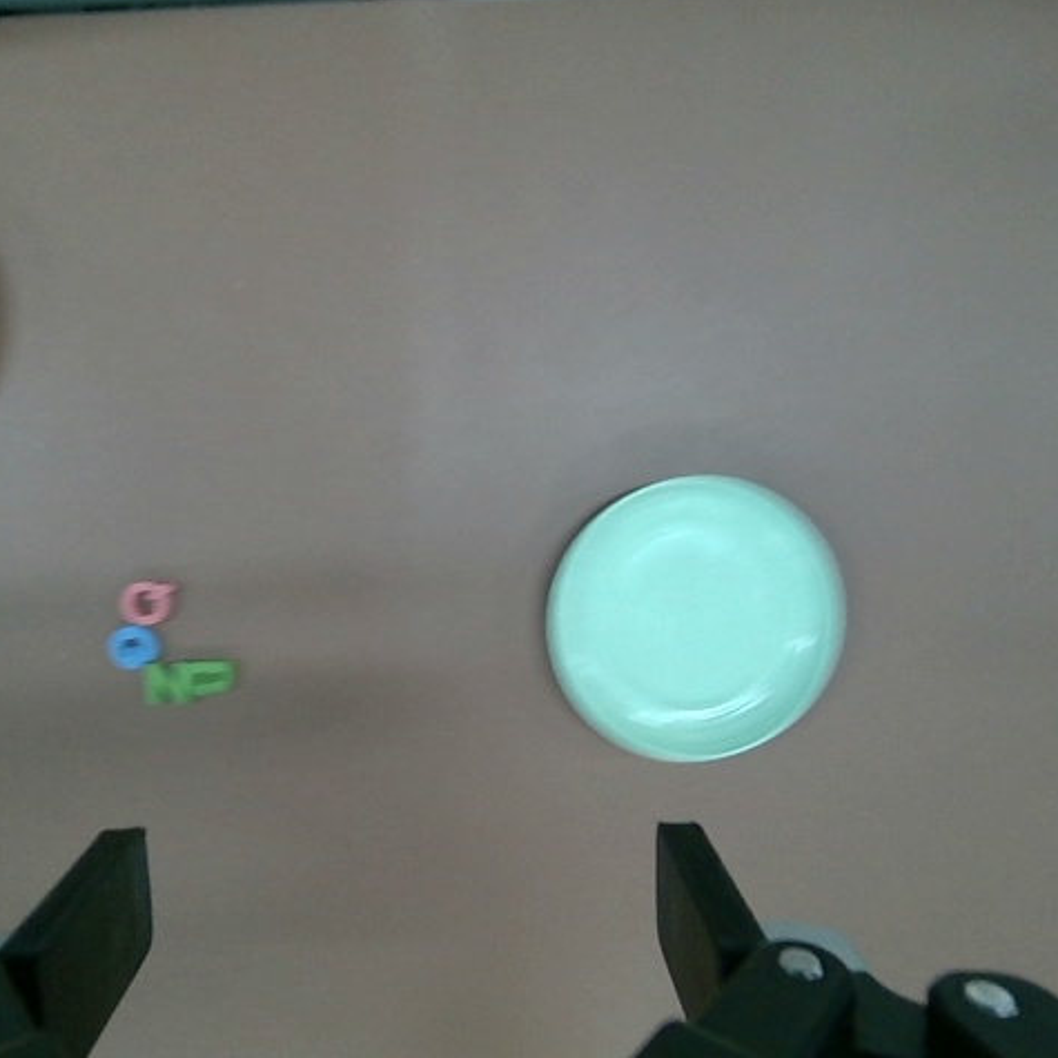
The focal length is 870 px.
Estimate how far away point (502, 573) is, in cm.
61.9
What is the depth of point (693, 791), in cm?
62.7
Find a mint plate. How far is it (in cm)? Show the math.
Position in the image: (696, 622)
Endpoints: (546, 619), (845, 619)
Apparent size = 845 - 546 = 299 px
True size ≈ 20.7 cm
Depth = focal length * true size / apparent size = 870 * 20.7 / 299 = 60.2 cm
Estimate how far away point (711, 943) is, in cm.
11.4
